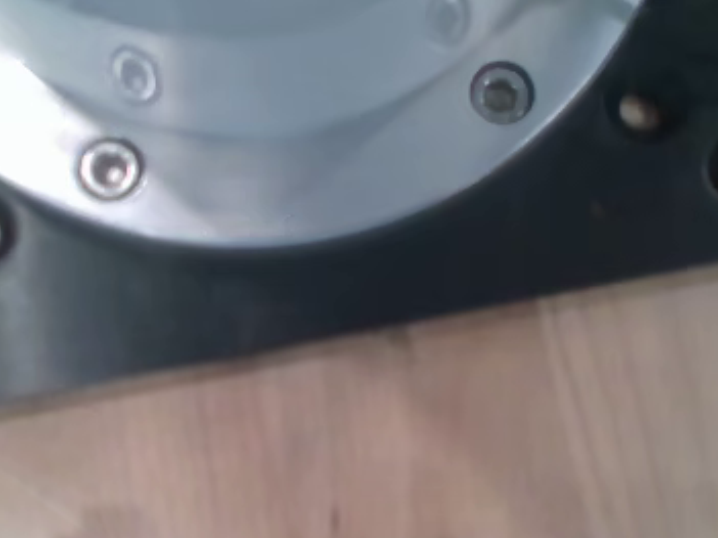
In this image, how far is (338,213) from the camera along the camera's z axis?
6.36 inches

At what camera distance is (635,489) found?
176 millimetres

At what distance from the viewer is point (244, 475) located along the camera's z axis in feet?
0.580

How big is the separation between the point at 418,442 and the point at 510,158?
0.043 metres

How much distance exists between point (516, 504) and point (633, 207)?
0.149 ft

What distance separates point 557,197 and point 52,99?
0.222 feet

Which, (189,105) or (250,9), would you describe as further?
(189,105)

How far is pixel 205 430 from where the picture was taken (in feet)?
0.583

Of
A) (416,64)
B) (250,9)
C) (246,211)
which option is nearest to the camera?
(250,9)

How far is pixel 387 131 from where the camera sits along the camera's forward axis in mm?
149

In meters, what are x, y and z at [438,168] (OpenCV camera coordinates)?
(0.010, -0.013, 0.162)

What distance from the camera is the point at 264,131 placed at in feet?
0.458

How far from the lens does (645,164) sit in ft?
0.588

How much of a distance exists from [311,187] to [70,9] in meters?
0.057

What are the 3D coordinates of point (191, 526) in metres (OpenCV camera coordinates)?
(-0.024, 0.036, 0.176)

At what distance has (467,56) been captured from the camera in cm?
13.6

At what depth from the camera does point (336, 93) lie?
127mm

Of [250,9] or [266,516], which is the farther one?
[266,516]

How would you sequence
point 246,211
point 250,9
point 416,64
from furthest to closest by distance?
point 246,211
point 416,64
point 250,9

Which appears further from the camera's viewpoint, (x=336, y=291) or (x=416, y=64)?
(x=336, y=291)

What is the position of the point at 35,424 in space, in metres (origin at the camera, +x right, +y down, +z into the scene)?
(-0.046, 0.022, 0.178)

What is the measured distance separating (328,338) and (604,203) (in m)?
0.044

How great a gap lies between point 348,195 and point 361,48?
0.047 m
